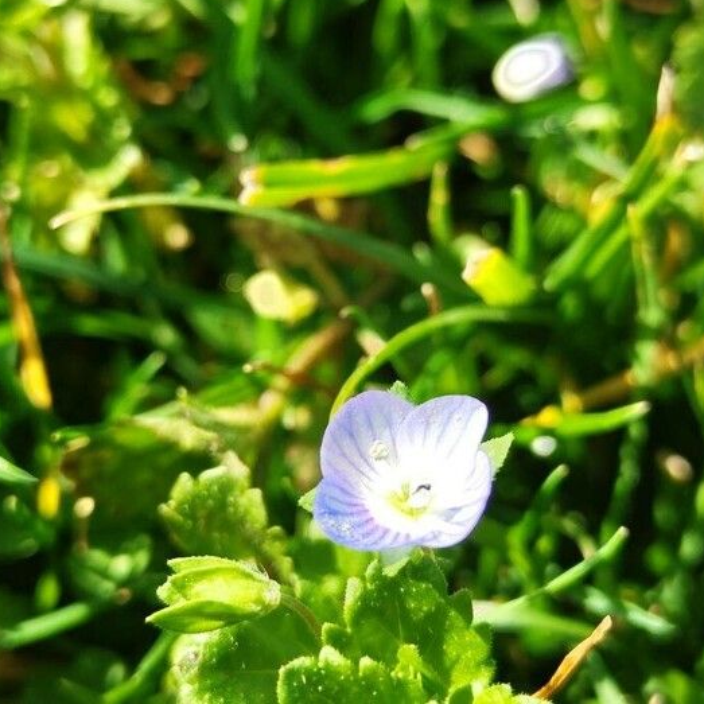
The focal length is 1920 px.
Q: Which has more distance from the camera: the surface at (182, 237) or the flower petal at (465, 509)?
A: the surface at (182, 237)
Q: How far is the flower bud at (213, 595) from me, looking through this camera?
A: 10.5 centimeters
Q: What is the distance between the camera and the pale blue flower at (403, 471)?
A: 11.5 centimeters
Q: Which lies at a shorter distance from the camera: the surface at (653, 341) or the blue-veined petal at (364, 439)?
A: the blue-veined petal at (364, 439)
